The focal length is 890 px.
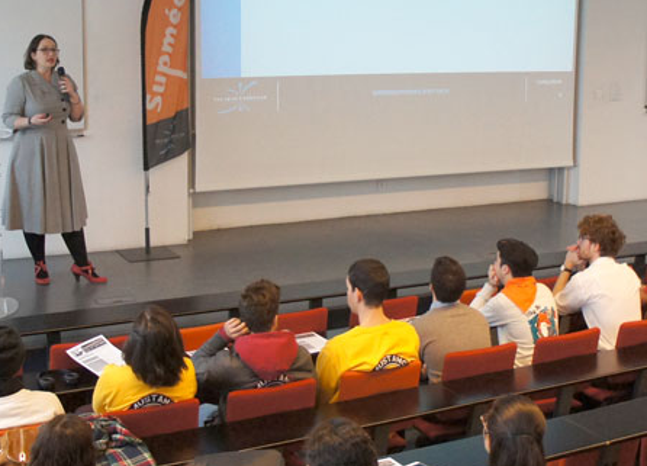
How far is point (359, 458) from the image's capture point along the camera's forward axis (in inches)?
81.6

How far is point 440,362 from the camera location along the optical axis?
3806 mm

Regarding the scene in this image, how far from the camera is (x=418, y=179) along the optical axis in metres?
9.23

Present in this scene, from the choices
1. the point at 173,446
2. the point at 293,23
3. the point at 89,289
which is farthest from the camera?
the point at 293,23

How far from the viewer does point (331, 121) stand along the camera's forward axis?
838 centimetres

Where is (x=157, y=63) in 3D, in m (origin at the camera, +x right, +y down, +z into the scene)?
(-1.32, -1.35, 7.07)

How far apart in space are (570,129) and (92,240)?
5.32 meters

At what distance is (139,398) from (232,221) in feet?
17.2

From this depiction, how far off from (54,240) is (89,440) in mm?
5077

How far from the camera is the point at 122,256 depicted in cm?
719

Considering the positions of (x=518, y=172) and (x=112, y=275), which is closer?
(x=112, y=275)

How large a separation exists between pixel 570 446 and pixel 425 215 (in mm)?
6231

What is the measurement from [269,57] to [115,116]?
155cm

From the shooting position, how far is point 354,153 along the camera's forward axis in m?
8.59

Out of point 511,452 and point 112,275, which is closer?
point 511,452

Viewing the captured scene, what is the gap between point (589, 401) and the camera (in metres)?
4.19

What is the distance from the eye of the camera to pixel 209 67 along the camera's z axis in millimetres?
7646

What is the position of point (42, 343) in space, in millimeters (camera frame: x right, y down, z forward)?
(-1671, 656, 5302)

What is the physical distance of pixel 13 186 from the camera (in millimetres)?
6042

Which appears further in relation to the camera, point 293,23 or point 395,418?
point 293,23

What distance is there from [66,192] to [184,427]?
3.37m

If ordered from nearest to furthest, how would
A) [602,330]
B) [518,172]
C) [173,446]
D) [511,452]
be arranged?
[511,452], [173,446], [602,330], [518,172]

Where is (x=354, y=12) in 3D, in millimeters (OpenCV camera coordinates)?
(288, -2038, 8253)
